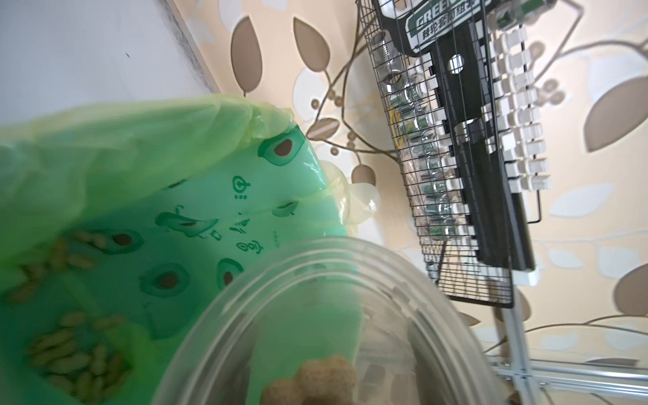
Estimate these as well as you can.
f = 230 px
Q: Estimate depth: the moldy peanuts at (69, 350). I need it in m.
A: ~0.231 meters
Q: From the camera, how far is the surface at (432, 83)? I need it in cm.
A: ~22.5 centimeters
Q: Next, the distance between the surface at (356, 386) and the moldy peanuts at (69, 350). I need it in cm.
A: ~33.1 centimeters
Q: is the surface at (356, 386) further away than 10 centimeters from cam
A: no
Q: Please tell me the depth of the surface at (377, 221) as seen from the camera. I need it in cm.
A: ~49.1 centimeters
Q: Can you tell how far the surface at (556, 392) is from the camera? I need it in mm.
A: ~442 millimeters
